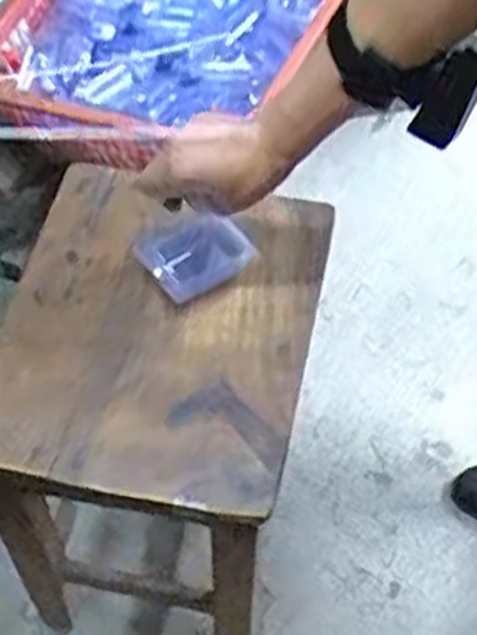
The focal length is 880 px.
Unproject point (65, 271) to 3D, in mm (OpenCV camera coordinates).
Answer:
(-148, -38, 755)

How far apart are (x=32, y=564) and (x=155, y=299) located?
0.28 m

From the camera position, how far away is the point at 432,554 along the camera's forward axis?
112.2 centimetres

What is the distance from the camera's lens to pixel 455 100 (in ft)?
1.96

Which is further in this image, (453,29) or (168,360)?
(168,360)

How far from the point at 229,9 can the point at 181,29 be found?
0.243 ft

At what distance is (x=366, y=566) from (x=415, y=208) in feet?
2.06

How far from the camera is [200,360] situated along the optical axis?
70.9cm

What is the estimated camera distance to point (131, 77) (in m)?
1.19

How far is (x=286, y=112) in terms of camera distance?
2.096 ft

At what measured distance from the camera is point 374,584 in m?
1.09

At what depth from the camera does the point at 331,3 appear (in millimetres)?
1146

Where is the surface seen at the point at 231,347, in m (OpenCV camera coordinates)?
(-0.006, 0.025, 0.718)

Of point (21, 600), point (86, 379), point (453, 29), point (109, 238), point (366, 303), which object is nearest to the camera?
point (453, 29)

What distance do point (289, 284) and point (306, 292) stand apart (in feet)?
0.05

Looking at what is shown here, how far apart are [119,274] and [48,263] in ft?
0.21

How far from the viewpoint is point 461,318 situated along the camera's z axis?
136.7cm

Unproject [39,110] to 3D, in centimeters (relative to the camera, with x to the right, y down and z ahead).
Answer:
(-25.5, -26.3, 114.9)

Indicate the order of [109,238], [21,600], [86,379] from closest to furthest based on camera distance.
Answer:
[86,379], [109,238], [21,600]

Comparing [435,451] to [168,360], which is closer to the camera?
[168,360]

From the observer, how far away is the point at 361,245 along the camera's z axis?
1.39 meters

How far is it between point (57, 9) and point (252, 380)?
0.74 m

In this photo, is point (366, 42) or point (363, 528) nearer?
point (366, 42)
